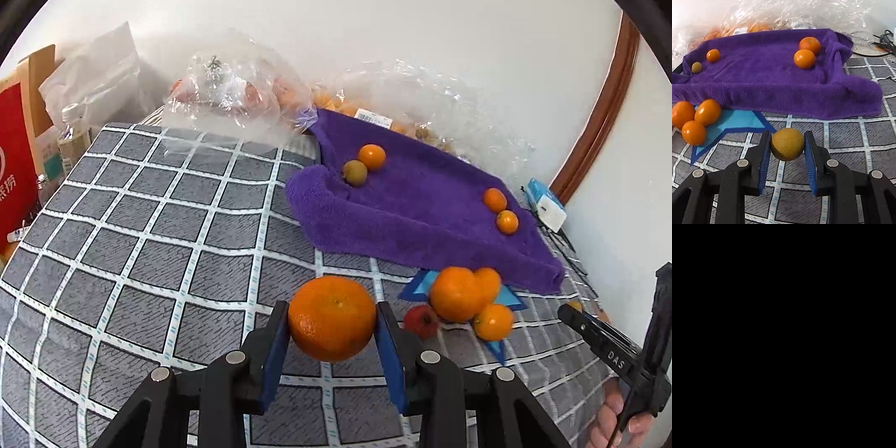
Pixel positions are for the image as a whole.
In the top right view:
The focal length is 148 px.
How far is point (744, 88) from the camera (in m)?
0.17
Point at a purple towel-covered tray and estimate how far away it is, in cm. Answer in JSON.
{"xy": [760, 76], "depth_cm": 24.0}
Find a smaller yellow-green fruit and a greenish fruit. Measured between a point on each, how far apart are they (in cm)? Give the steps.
Smaller yellow-green fruit: pixel (787, 144), depth ~ 9.8 cm
Greenish fruit: pixel (697, 66), depth ~ 27.4 cm
Offset across the image ~ 22.0 cm
Depth offset = 27.4 - 9.8 = 17.6 cm
Distance = sqrt(offset across the image**2 + depth offset**2) = sqrt(22.0**2 + 17.6**2) = 28.2 cm
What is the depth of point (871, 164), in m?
0.12
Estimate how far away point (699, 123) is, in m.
0.15
